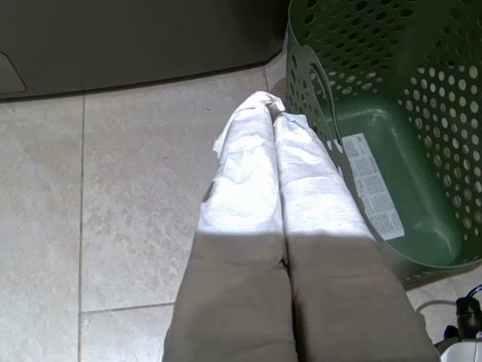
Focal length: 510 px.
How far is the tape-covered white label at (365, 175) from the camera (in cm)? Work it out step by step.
Actual size: about 18.9 cm
Edge pixels: (348, 136), (392, 238)
Size in the image = sqrt((392 - 348)^2 + (238 - 136)^2) = 111 px
Distance = focal length * actual size / size in the image = 510 * 18.9 / 111 = 86.8 cm
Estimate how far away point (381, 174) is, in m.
0.854
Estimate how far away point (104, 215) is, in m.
0.816
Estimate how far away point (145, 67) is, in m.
0.867
